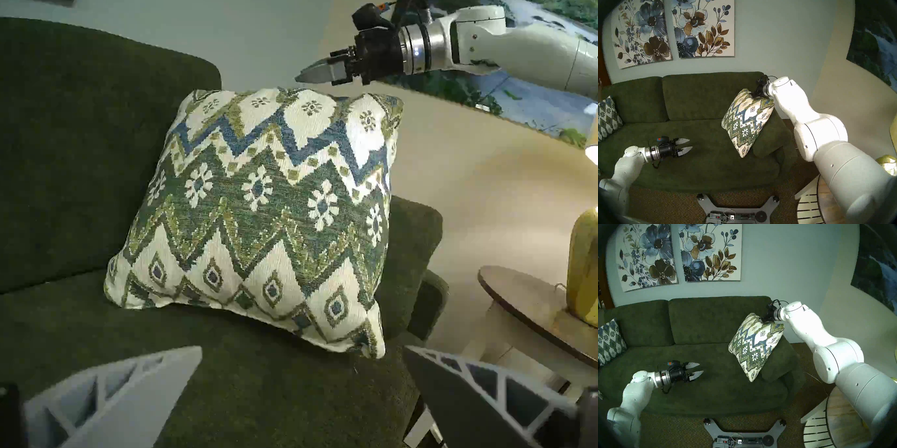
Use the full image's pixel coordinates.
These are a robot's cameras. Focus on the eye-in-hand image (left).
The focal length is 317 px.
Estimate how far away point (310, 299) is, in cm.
39.4
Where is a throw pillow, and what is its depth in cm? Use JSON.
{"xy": [268, 220], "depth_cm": 39.7}
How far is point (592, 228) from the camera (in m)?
0.75
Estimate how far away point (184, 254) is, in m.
0.42
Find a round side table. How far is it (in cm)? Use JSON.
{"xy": [541, 302], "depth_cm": 85.2}
